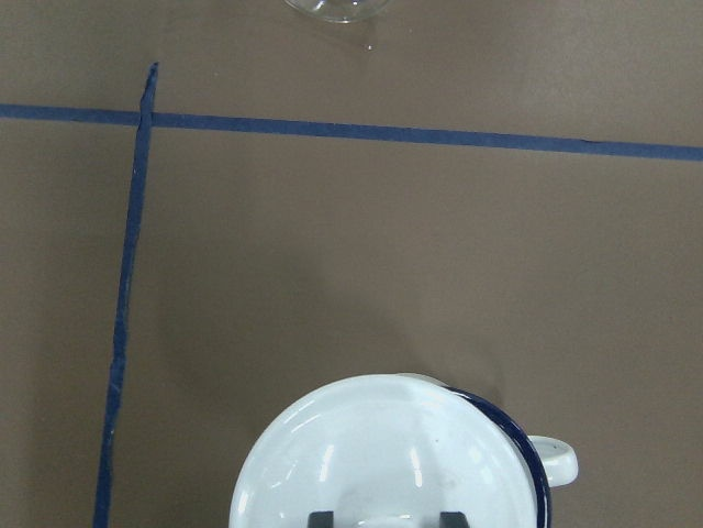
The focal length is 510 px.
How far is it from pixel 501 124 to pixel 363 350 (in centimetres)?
17.0

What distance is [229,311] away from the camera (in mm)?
323

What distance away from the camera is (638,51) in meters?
0.333

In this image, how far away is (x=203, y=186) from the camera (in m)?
0.328

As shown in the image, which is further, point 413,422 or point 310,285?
point 310,285

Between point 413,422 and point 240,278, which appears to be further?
point 240,278

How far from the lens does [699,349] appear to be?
32.4 centimetres

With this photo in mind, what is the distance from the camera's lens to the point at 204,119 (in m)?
0.330

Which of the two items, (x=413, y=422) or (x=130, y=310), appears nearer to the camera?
(x=413, y=422)

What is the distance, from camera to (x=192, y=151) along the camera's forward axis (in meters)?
0.329

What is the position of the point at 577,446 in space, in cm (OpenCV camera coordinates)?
(14.1, 11.3, 31.9)

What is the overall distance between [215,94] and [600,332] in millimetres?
290

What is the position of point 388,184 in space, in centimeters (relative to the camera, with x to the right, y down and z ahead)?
(2.4, -5.3, 32.8)

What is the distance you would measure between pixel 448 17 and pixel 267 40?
120 mm

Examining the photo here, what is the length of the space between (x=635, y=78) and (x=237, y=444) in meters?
0.347

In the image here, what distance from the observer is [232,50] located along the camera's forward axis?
1.092 ft

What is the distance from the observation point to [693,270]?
326 mm

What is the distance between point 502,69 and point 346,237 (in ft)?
0.491

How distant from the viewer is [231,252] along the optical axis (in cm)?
32.5

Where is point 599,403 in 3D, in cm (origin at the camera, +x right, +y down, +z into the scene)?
(15.6, 8.6, 32.1)

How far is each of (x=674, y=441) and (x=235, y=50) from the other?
37.6cm
